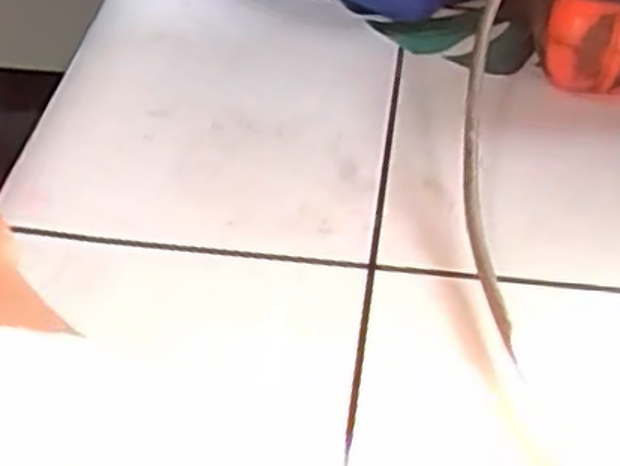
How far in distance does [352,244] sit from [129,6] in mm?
131

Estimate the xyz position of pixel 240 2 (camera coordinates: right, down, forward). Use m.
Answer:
(-0.024, -0.079, 0.326)

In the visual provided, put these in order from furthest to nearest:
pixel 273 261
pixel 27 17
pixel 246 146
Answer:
1. pixel 27 17
2. pixel 246 146
3. pixel 273 261

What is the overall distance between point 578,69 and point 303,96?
83 millimetres

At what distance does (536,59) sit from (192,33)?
11.3 cm

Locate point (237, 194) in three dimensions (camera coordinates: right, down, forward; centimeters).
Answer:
(-2.0, -1.1, 26.2)

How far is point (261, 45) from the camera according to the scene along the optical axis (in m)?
0.31

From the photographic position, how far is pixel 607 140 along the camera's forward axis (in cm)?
27.6

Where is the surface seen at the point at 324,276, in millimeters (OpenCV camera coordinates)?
(4, 11, 246)

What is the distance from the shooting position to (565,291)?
0.24 m

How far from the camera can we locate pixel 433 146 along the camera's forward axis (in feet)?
0.89

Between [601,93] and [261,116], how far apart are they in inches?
4.08

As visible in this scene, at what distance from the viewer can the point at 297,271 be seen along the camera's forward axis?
246 mm

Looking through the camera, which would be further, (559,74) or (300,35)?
(300,35)

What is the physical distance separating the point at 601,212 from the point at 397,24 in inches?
3.99

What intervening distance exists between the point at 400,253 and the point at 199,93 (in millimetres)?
85

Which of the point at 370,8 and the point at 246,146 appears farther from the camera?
the point at 370,8

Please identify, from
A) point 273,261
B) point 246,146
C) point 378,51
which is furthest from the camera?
point 378,51

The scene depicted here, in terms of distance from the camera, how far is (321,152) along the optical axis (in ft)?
0.89

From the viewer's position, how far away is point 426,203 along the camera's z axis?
25.8cm

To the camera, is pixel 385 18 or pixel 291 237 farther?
pixel 385 18

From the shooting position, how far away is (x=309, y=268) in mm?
246

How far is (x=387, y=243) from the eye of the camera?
24.8 cm
